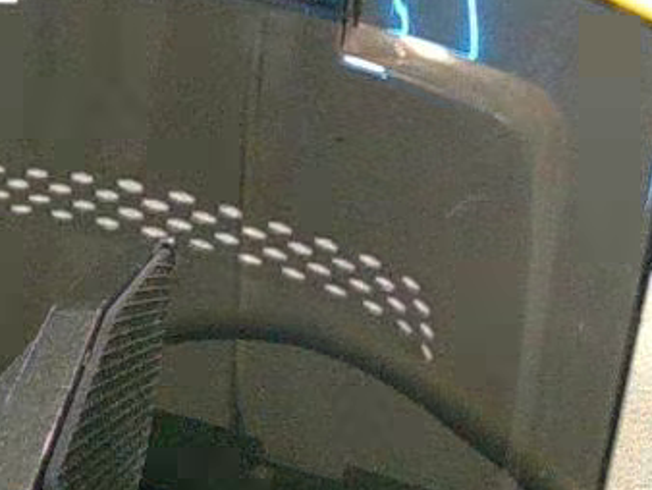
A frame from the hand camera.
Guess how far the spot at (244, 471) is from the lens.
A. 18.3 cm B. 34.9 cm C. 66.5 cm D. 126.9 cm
B.
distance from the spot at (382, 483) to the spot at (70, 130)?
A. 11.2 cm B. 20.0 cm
B.
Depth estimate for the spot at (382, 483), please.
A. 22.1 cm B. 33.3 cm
B.
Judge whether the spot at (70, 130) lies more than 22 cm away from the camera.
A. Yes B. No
A.
